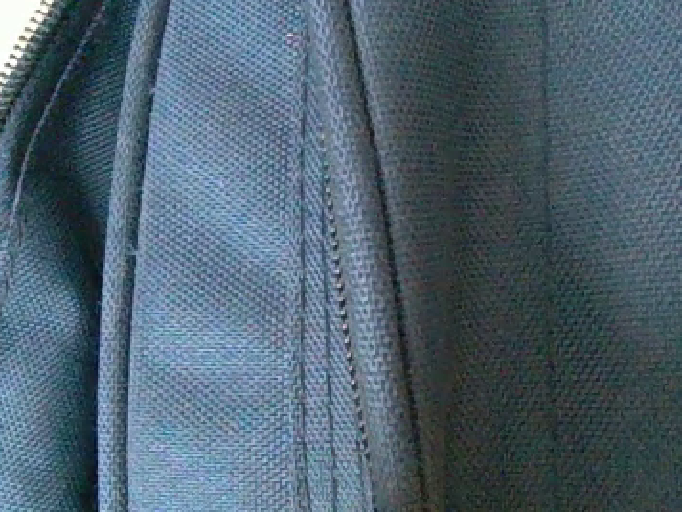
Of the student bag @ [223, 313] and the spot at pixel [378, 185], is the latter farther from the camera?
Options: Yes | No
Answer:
No
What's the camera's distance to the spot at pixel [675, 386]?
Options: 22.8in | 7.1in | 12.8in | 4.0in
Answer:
4.0in
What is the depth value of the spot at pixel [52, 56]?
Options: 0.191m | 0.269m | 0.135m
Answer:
0.135m
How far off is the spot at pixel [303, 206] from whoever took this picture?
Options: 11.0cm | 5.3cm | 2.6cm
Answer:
11.0cm
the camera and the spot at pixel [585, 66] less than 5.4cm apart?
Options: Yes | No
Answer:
No
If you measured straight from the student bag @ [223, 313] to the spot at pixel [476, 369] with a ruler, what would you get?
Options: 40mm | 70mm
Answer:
40mm
